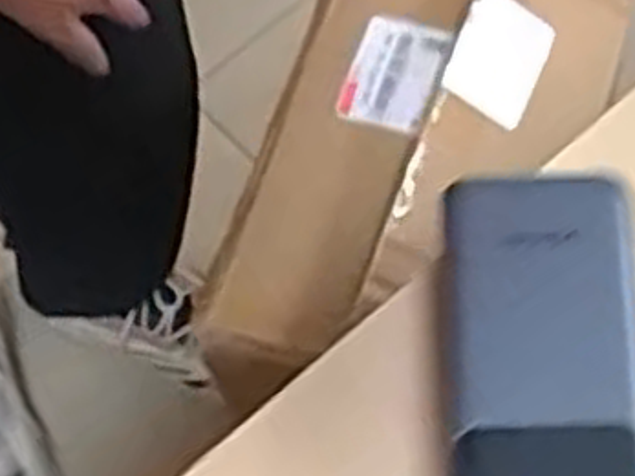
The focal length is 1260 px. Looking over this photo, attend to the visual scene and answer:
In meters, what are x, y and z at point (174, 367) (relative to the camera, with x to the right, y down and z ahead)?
(-0.128, 0.116, 1.139)

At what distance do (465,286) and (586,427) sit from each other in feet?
0.167

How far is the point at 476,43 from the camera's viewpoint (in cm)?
75.7

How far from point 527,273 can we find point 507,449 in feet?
0.169

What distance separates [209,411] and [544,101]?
1.831ft

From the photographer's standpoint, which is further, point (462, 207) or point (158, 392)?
point (158, 392)

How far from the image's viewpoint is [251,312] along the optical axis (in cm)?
77.7

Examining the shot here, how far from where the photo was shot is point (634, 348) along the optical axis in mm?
330

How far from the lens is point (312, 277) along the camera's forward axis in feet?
2.538

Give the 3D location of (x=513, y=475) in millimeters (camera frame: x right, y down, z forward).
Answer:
(49, 60, 313)

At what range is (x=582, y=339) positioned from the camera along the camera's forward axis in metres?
0.332

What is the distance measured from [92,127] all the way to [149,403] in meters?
0.305

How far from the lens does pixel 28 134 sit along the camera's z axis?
102.3cm

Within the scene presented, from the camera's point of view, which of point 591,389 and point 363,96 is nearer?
point 591,389

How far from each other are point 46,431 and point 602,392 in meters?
0.919

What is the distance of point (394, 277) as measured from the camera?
0.688 m

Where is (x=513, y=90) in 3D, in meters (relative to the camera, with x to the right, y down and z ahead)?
(0.116, -0.087, 0.747)

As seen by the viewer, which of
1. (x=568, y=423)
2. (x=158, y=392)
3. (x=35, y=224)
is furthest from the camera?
(x=158, y=392)

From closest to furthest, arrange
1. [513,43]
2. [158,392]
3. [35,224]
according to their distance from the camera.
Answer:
[513,43] → [35,224] → [158,392]

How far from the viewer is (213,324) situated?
30.65 inches

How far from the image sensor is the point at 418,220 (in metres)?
0.722

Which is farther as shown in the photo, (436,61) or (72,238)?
(72,238)

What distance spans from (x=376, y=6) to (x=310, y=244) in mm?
176
